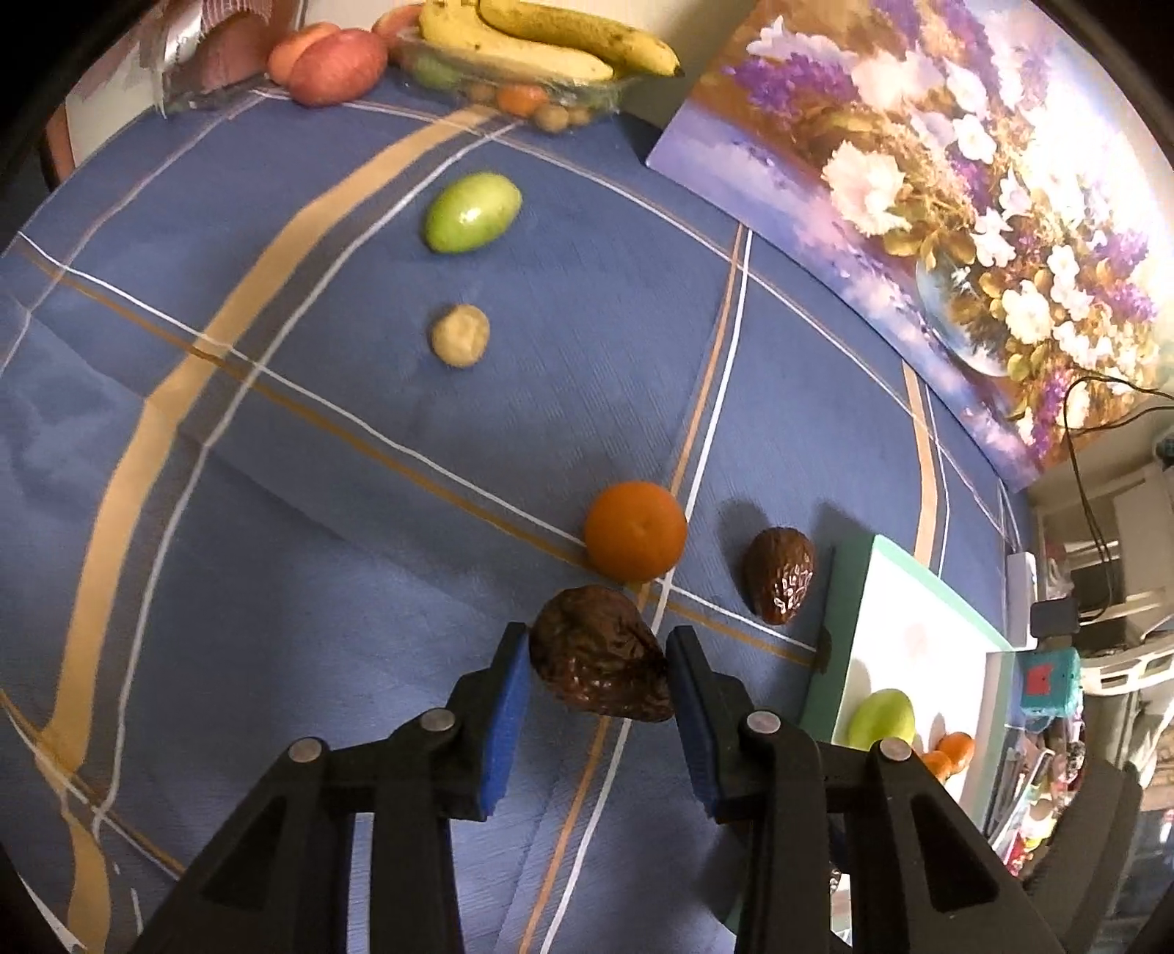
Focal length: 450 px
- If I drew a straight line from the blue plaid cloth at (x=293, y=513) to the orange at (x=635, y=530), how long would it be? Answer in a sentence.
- They're about 124 millimeters apart.
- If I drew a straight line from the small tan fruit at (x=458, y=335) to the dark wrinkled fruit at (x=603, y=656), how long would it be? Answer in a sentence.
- They're about 129 millimeters apart.
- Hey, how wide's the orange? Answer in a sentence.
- It's about 38 millimeters across.
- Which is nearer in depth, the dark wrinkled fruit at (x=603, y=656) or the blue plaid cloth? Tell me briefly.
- The dark wrinkled fruit, it seems.
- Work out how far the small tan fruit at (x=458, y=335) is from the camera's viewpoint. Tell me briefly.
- Maybe 160 millimeters.
